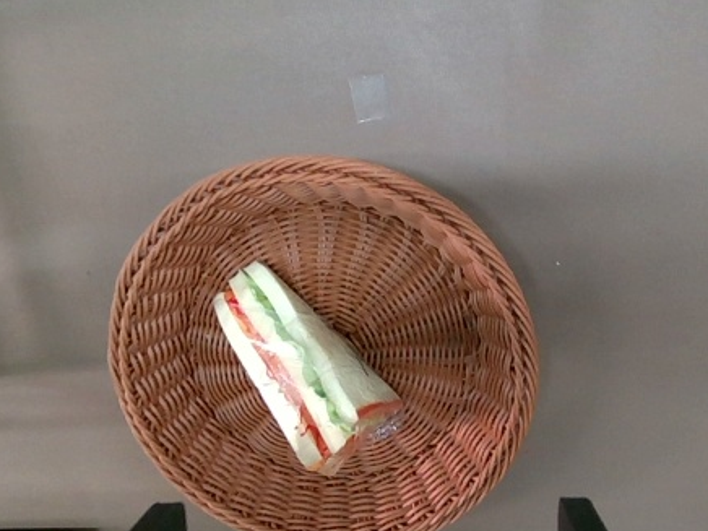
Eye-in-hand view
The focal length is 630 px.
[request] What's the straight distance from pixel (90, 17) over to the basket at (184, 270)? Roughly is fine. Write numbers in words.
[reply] Nineteen centimetres.
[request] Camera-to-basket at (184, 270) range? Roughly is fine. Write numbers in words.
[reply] Forty-six centimetres.
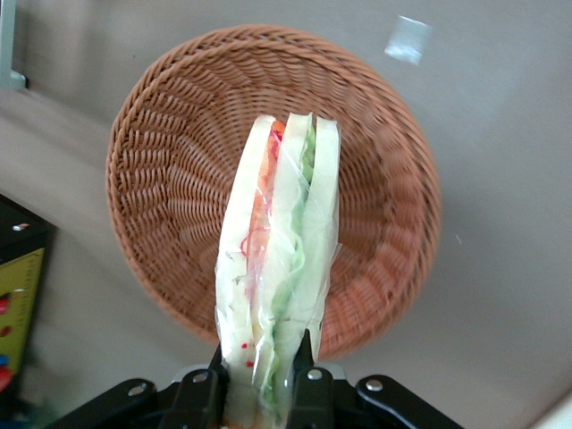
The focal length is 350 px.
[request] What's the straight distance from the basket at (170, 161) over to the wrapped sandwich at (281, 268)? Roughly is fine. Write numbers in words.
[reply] Twenty-five centimetres.
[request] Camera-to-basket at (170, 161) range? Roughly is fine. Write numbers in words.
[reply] Thirty-five centimetres.
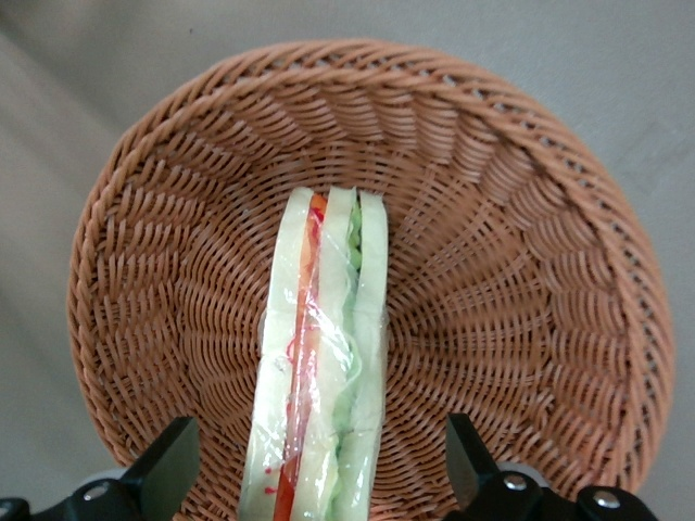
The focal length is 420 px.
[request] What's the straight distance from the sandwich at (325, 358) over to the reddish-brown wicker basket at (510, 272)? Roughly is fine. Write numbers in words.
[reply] Eleven centimetres.
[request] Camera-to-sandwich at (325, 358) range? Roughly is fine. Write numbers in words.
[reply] Seventeen centimetres.
